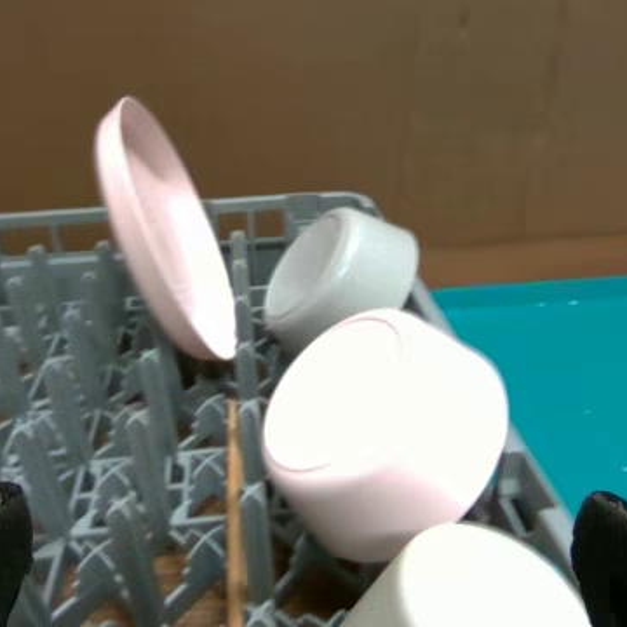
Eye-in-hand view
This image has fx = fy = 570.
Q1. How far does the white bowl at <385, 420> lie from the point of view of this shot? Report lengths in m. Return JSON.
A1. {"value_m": 0.219}

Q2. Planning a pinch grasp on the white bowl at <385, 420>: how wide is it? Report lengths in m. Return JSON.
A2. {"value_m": 0.102}

